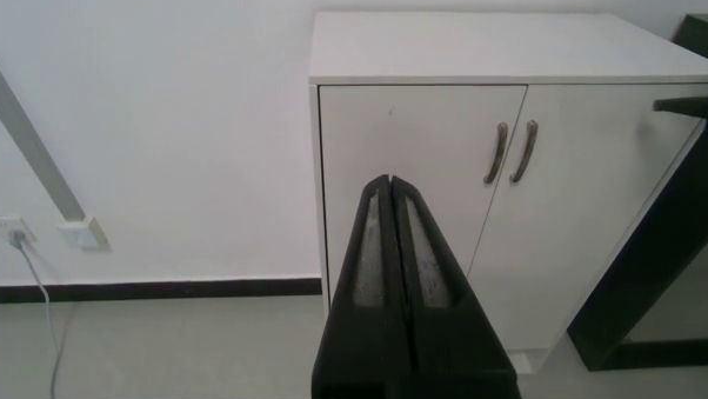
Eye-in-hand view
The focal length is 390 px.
| the spot at pixel (x=705, y=13) distance to camera (inches) | 25.5 |
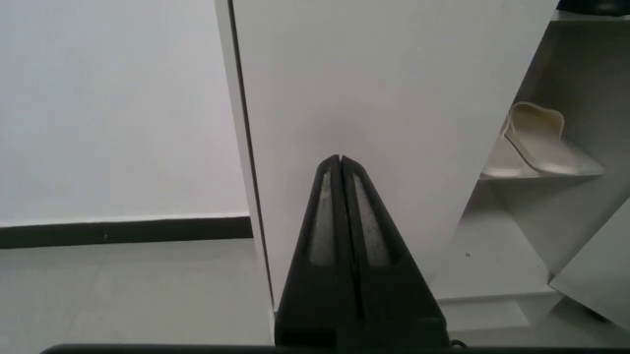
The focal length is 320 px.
| the spot at pixel (x=484, y=79) distance to camera (inches) | 9.9 |
